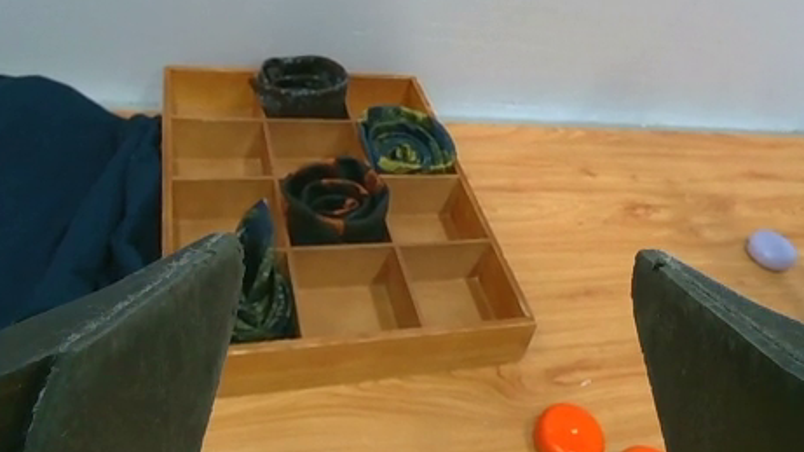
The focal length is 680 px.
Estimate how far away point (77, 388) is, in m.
0.09
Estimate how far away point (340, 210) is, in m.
0.55
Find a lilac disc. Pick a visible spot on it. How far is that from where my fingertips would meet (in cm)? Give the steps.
Where the fingertips would meet: pixel (431, 257), depth: about 14.9 cm
Lilac disc: pixel (766, 245), depth: about 70.0 cm
Ahead = object depth - fingertip depth = 70.0 - 14.9 = 55.1 cm
Right of the fingertips: about 34.4 cm
Down from the fingertips: about 5.7 cm
Total distance = sqrt(ahead^2 + right^2 + down^2) = sqrt(55.1^2 + 34.4^2 + 5.7^2) = 65.2 cm
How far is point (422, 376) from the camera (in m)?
0.51
